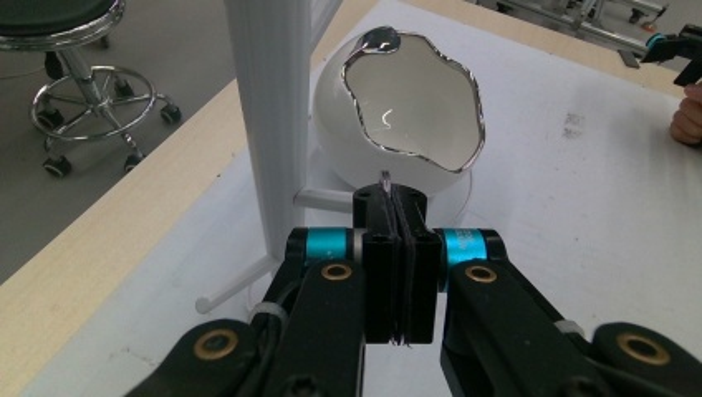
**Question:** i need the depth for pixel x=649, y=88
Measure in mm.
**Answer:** 482mm.

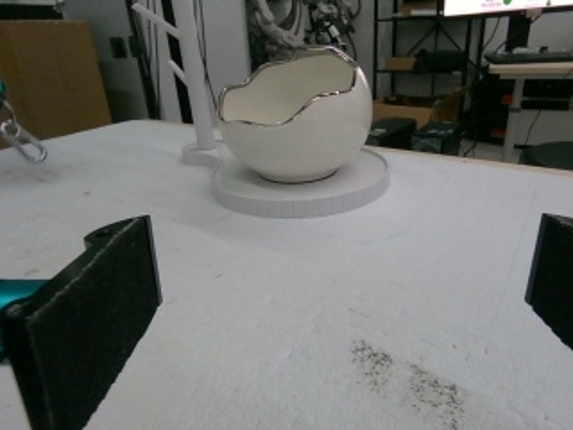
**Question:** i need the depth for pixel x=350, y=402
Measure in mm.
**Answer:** 148mm.

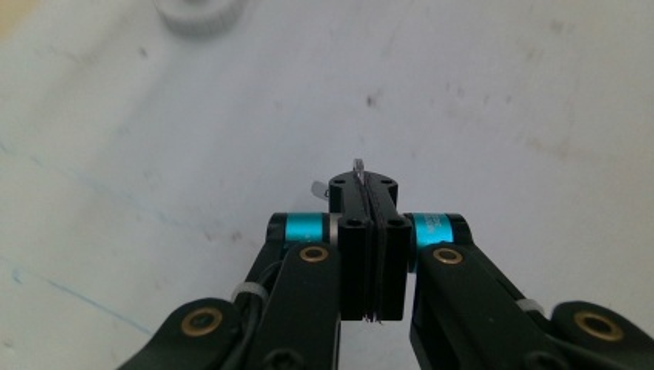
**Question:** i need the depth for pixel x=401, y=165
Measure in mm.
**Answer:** 197mm.

